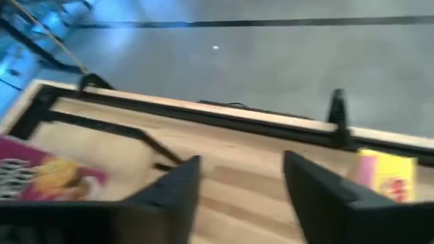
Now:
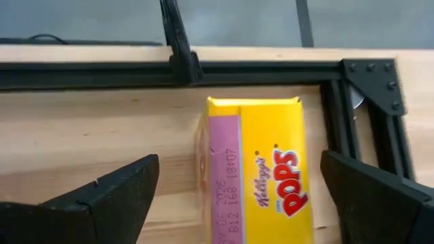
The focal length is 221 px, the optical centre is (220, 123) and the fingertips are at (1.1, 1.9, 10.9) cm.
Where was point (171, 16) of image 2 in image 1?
[341, 109]
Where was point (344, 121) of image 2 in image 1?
out of view
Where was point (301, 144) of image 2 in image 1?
[411, 177]
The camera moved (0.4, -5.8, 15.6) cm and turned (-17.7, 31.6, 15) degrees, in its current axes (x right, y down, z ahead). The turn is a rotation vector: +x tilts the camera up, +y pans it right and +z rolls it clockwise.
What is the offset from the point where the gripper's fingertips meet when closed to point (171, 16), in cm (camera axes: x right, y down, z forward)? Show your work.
Same point in image 1: (341, 109)
Lens distortion: small
With the camera's turn undone = (341, 109) rotated by (17.7, -31.6, -15) degrees = (197, 27)
Parallax in x = 197 - 171 = 26 px
Pixels from centre = 197 - 220 = -23 px
Depth = (focal length * move right - pixels from centre * move ahead) / parallax = (221 * 0.4 - (-23) * 15.6) / 26 = (88.4 - (-358.8)) / 26 = 447.2 / 26 = 17.2 cm
Right of the camera = (x - centre x) * depth / focal length = (171 - 220) * 17.2 / 221 = -3.8 cm
Down from the camera = (y - centre y) * depth / focal length = (16 - 123) * 17.2 / 221 = -8.3 cm
Offset = (right, down, depth) - fingertips = (-3.8, -8.3, 17.2) - (1.1, 1.9, 10.9) = (-4.9, -10.2, 6.3) cm
Between the fingers? no
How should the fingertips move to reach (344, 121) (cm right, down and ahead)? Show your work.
Same point in image 1: out of view, so can't triangulate
Estimated depth ~ 22.4 cm
Right of the camera = (x - centre x) * depth / focal length = (344 - 220) * 22.4 / 221 = 12.6 cm
Down from the camera = (y - centre y) * depth / focal length = (121 - 123) * 22.4 / 221 = -0.2 cm
Offset = (right, down, depth) - fingertips = (12.6, -0.2, 22.4) - (1.1, 1.9, 10.9) = (11.5, -2.1, 11.5) cm
Between the fingers? no
